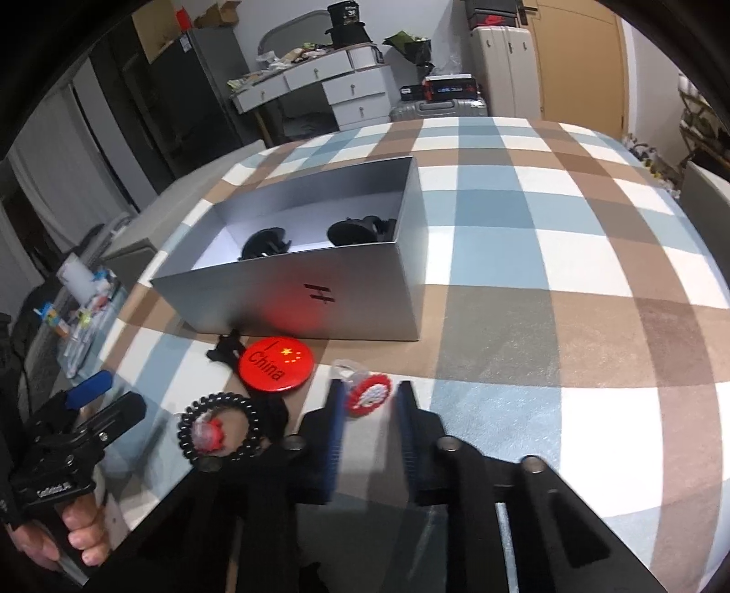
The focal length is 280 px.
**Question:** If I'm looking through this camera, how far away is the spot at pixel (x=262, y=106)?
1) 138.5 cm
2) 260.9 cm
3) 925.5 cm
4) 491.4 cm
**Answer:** 1)

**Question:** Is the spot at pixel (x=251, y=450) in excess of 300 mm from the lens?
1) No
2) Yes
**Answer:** 1)

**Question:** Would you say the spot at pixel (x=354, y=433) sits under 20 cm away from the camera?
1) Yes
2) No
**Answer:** 1)

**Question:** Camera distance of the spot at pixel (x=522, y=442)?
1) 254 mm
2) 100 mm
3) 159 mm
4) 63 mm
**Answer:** 2)

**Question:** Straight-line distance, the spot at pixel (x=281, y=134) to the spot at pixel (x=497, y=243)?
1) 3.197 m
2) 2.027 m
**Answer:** 2)

